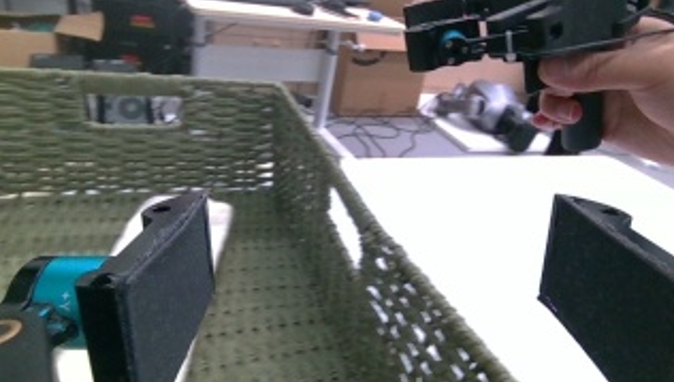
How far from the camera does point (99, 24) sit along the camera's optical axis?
2.44m

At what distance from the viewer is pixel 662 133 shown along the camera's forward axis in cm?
27.0

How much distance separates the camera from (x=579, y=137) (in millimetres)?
297

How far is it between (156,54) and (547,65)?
8.954 feet

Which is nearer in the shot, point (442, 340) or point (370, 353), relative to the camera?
point (442, 340)

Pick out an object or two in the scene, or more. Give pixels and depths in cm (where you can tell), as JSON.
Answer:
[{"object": "basket", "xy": [308, 295], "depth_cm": 35.5}, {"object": "cloth", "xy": [218, 220]}]

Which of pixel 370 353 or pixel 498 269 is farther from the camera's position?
pixel 498 269

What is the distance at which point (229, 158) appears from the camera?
0.45 m

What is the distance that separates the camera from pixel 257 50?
196.9 cm

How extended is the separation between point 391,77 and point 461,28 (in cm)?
248.6

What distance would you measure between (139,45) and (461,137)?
188.0 cm

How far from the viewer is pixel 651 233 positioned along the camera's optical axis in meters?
0.57

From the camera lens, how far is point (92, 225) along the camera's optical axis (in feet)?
1.28

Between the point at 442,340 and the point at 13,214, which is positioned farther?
the point at 13,214

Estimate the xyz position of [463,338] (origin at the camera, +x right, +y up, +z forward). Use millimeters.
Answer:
(53, -61, 192)

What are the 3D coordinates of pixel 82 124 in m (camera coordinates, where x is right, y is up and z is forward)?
(-0.218, 0.056, 0.393)

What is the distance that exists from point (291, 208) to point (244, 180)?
3.03 inches

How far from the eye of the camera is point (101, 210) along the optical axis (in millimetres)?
409
